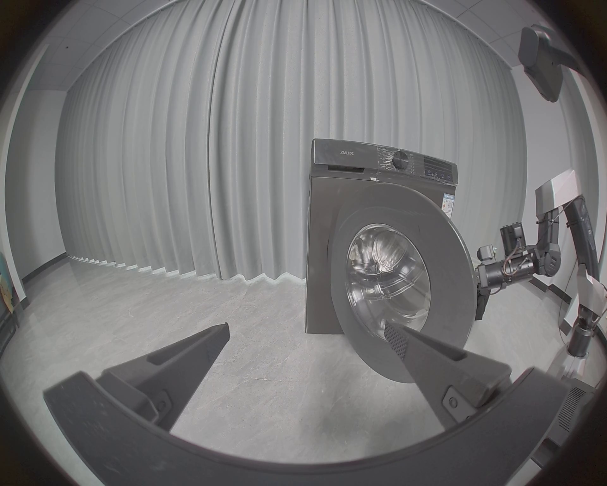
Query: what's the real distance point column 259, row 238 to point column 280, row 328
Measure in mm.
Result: About 627 millimetres
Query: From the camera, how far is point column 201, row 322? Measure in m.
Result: About 0.769 metres
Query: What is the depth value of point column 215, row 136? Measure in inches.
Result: About 33.6 inches
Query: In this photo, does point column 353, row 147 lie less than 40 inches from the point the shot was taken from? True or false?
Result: True
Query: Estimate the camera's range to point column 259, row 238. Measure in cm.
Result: About 115.0 centimetres
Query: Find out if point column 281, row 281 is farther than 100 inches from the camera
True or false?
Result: False
